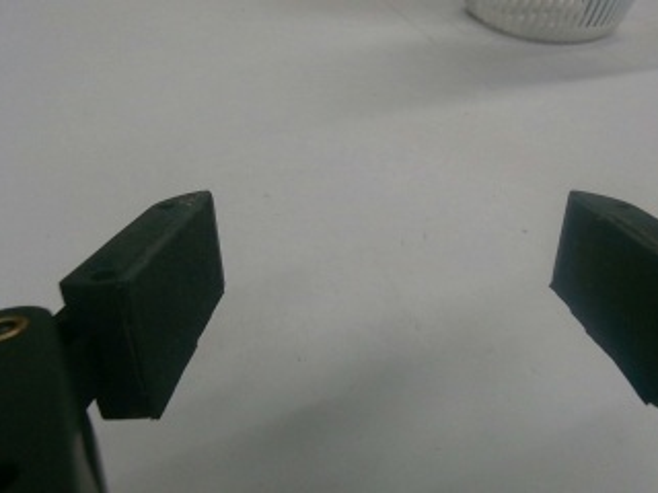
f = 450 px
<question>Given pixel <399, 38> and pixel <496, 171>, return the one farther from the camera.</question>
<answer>The more distant is pixel <399, 38>.</answer>
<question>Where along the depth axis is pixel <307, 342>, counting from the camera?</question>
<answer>Looks like 13.7cm.</answer>
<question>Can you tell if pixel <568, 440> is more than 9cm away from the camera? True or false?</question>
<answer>true</answer>
